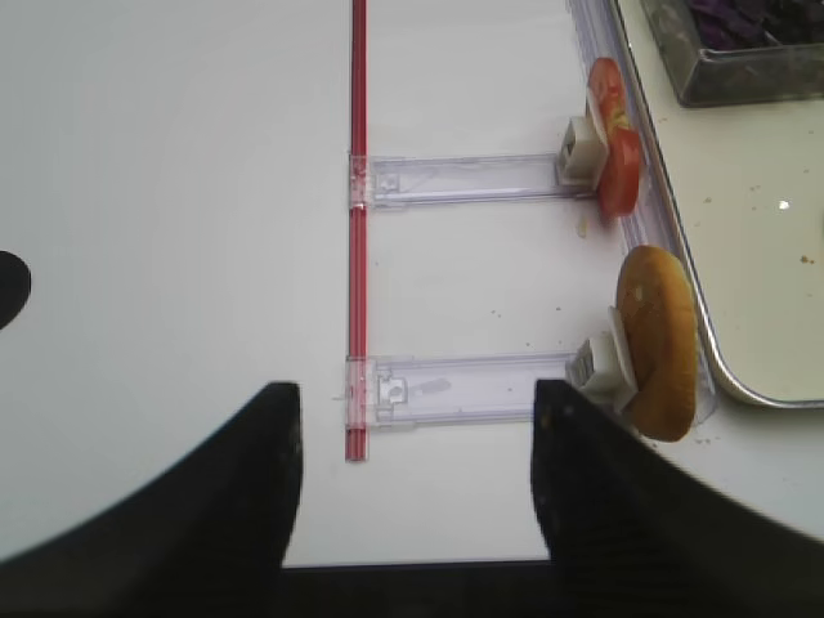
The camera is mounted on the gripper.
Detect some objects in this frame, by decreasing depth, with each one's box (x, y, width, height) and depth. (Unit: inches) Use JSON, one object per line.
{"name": "gray plastic container", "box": [642, 0, 182, 107], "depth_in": 15.8}
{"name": "beige tray", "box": [613, 0, 211, 407], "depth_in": 15.4}
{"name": "black round object", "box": [0, 251, 31, 79], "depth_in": 14.9}
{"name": "red strip", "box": [345, 0, 22, 461], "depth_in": 12.8}
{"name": "brown oval sponge", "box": [617, 246, 80, 196], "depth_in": 10.6}

